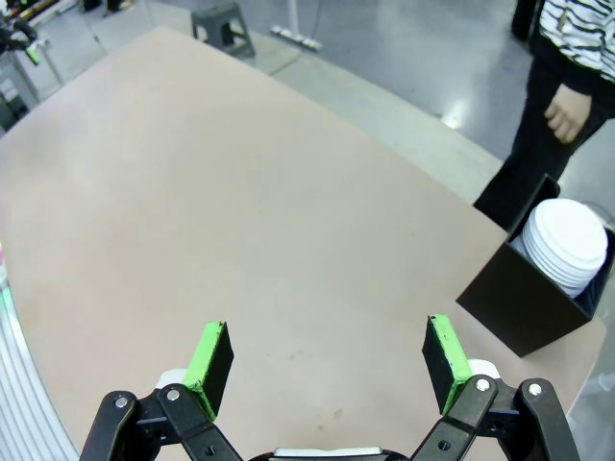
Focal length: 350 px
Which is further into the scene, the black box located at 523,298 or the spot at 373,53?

the spot at 373,53

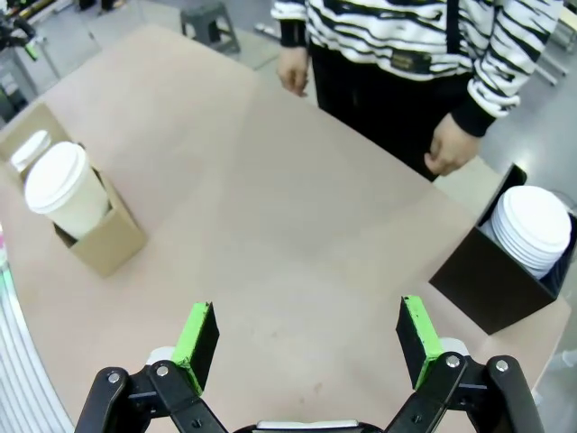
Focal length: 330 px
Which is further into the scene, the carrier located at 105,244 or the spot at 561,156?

the spot at 561,156

